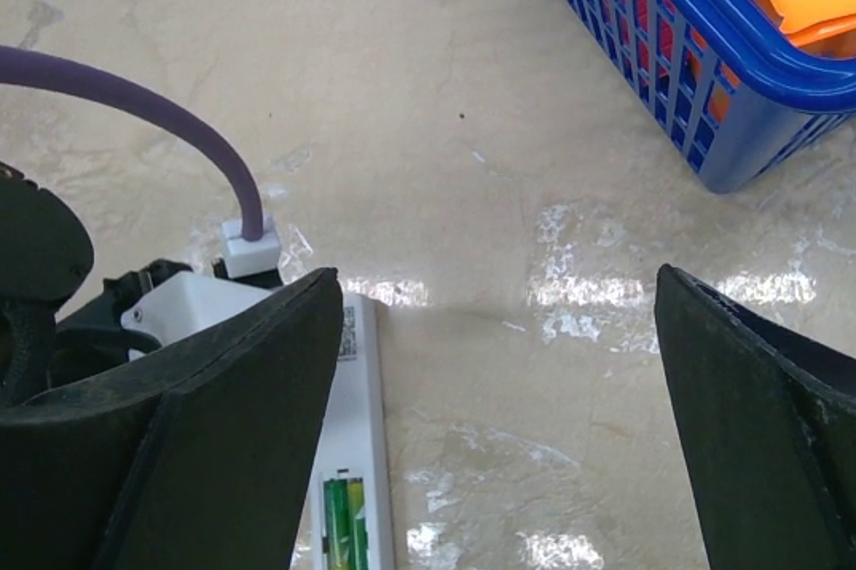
Could you tell me how far to the left or right the blue basket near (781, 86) is from the fingers? -> 6.1 centimeters to the right
What's the approach distance from the fingertips to the blue basket? -> 2.4 centimeters
